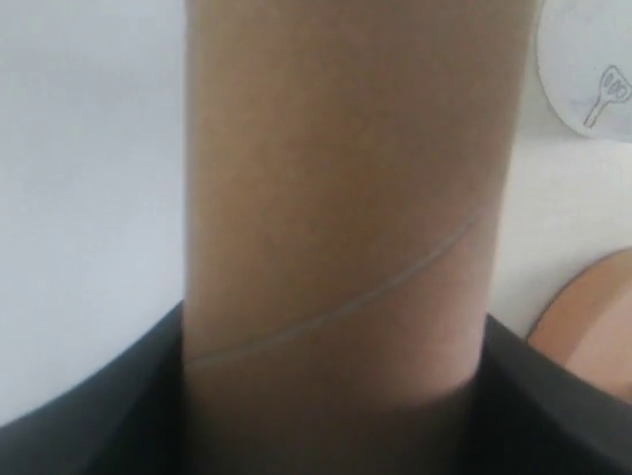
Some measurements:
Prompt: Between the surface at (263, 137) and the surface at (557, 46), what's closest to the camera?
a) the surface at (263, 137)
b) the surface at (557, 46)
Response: a

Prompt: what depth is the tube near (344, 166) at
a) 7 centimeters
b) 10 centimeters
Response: a

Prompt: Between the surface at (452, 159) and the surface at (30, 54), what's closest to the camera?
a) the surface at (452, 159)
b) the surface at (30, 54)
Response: a

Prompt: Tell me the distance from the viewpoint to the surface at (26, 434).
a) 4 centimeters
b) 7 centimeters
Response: b

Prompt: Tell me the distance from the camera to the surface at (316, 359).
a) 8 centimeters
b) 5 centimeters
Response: a

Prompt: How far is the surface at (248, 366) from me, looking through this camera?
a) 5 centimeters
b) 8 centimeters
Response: b

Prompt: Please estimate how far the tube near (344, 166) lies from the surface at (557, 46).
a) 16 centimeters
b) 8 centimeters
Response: a

